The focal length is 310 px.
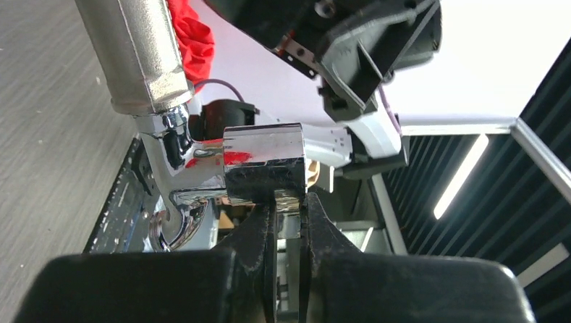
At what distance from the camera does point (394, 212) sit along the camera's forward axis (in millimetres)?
4294

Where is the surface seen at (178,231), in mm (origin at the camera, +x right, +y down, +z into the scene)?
(-40, 26, 116)

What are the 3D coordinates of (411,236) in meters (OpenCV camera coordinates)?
(1.662, 0.988, 4.080)

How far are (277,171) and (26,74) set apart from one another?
24.0 centimetres

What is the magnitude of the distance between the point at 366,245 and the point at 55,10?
4.28 meters

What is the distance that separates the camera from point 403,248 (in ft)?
12.94

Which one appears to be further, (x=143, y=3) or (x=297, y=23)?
(x=297, y=23)

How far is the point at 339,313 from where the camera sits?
30 mm

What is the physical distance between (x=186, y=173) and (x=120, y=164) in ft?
1.03

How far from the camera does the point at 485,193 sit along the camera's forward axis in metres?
2.73

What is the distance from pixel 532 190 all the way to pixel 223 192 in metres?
2.84

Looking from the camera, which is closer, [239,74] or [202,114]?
[202,114]

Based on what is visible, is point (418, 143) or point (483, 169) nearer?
point (483, 169)

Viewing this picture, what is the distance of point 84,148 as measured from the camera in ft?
1.00

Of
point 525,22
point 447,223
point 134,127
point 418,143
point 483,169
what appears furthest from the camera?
point 418,143

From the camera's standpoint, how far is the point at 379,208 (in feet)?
14.12

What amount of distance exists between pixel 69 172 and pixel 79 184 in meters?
0.02

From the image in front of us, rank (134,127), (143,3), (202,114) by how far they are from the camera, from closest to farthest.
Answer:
(143,3) < (134,127) < (202,114)

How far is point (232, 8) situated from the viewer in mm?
214

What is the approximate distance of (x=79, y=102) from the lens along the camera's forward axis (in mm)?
300

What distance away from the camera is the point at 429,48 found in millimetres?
285

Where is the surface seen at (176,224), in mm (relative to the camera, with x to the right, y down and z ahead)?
(-40, 23, 115)
